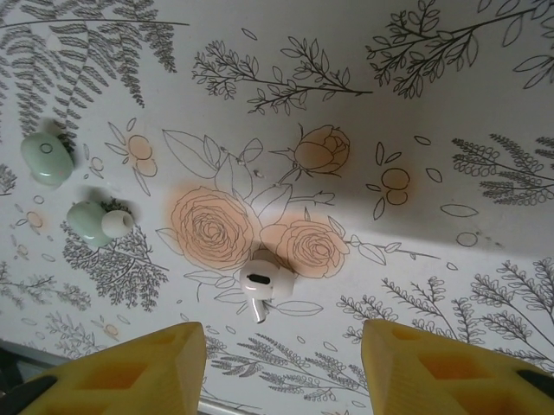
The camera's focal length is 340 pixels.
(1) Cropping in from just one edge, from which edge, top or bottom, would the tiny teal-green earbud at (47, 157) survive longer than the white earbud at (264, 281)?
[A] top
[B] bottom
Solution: [B]
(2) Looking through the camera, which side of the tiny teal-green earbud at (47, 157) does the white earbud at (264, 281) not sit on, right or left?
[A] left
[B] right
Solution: [A]
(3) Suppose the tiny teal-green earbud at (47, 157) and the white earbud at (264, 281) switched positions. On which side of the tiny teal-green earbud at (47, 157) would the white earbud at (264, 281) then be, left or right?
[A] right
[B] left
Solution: [B]
